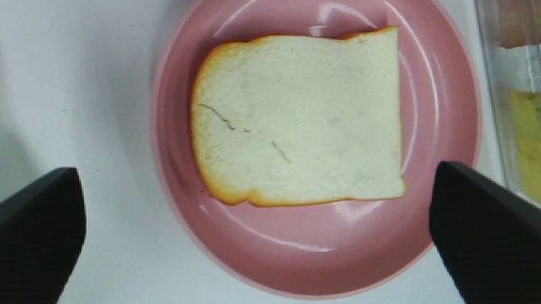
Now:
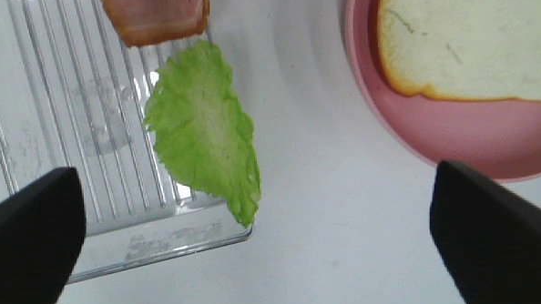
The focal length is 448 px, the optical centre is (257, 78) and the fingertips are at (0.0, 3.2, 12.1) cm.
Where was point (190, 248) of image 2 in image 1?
out of view
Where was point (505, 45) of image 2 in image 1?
[336, 139]
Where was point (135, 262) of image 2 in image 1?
out of view
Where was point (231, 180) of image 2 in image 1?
out of view
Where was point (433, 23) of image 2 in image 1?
[257, 118]
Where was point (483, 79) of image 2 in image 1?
[314, 179]
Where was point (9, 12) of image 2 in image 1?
out of view
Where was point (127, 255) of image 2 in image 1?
out of view
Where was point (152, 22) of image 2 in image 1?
out of view
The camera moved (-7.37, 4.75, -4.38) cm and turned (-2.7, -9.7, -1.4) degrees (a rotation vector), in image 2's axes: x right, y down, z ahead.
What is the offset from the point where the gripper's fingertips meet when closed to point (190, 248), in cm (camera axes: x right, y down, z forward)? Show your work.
Same point in image 1: out of view, so can't triangulate
Depth by eye ≈ 28.1 cm
Right of the camera = (x - centre x) · depth / focal length = (190 - 257) · 28.1 / 448 = -4.2 cm
Down from the camera = (y - centre y) · depth / focal length = (248 - 78) · 28.1 / 448 = 10.7 cm
Offset = (right, down, depth) - fingertips = (-4.2, 10.7, 28.1) - (0.0, 3.2, 12.1) = (-4.2, 7.5, 16.0) cm
Between the fingers? no
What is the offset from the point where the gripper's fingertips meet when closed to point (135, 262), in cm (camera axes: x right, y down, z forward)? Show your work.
Same point in image 1: out of view, so can't triangulate
Depth by eye ≈ 27.8 cm
Right of the camera = (x - centre x) · depth / focal length = (135 - 257) · 27.8 / 448 = -7.6 cm
Down from the camera = (y - centre y) · depth / focal length = (262 - 78) · 27.8 / 448 = 11.4 cm
Offset = (right, down, depth) - fingertips = (-7.6, 11.4, 27.8) - (0.0, 3.2, 12.1) = (-7.6, 8.2, 15.7) cm
Between the fingers? no
